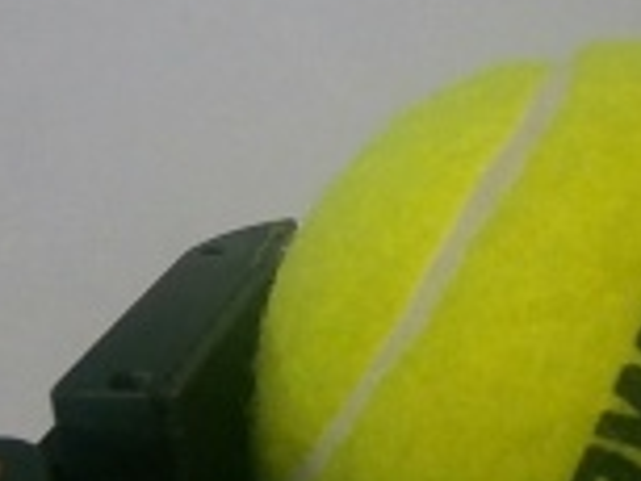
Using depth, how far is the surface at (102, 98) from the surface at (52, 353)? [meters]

Approximately 0.063 m.

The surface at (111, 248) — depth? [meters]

Somewhere near 0.206 m.

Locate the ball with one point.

(626, 428)

